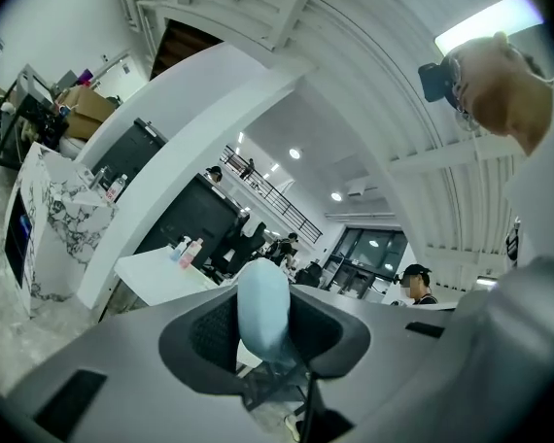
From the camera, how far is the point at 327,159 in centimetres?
560.7

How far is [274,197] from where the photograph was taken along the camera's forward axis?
21.776 ft

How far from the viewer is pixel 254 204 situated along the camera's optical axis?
20.266 feet

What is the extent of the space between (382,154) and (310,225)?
19.572 ft

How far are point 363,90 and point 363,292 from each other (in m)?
5.695

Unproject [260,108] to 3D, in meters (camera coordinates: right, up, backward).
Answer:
(-0.117, 0.900, -0.974)

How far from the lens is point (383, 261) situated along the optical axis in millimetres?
4791

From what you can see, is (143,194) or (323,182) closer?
(143,194)

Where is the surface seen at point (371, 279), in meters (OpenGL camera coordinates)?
(3.449, -2.128, -4.734)

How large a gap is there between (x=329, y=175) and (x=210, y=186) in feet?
20.335

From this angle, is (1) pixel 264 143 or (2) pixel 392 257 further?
(1) pixel 264 143

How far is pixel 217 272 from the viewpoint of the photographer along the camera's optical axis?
79.20 inches

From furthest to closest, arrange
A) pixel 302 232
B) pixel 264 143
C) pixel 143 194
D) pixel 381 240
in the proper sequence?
1. pixel 302 232
2. pixel 264 143
3. pixel 381 240
4. pixel 143 194

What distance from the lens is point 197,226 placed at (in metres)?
1.050

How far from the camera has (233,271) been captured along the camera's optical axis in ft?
5.959

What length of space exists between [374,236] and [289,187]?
175.52 inches

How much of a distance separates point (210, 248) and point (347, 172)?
5.970 metres

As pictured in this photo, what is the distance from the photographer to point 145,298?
37.1cm

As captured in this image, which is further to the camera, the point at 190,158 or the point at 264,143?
the point at 264,143

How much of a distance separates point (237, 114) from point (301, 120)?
4.914 m

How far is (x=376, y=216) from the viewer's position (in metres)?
5.631

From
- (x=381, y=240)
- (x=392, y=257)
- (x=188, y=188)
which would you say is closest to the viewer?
(x=188, y=188)

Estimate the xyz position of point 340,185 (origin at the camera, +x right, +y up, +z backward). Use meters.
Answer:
(2.880, 1.613, -6.241)
